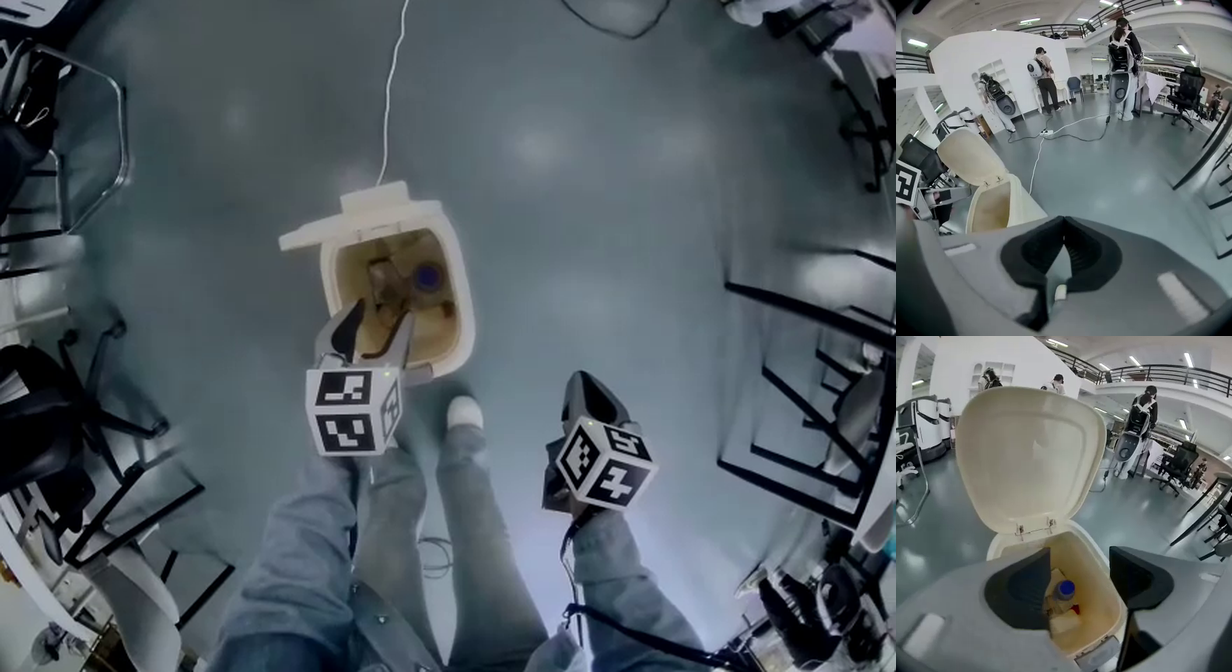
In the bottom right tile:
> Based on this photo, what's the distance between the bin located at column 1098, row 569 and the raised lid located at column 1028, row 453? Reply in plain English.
Just about 10 inches.
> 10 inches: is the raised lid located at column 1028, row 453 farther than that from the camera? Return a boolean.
False
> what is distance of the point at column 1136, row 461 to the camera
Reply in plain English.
About 72 inches from the camera.
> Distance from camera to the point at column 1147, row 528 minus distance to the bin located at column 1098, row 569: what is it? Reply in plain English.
About 25 inches further away.
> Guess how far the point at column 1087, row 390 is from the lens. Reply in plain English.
Approximately 142 inches.
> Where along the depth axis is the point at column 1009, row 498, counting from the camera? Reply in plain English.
It's about 8 inches away.
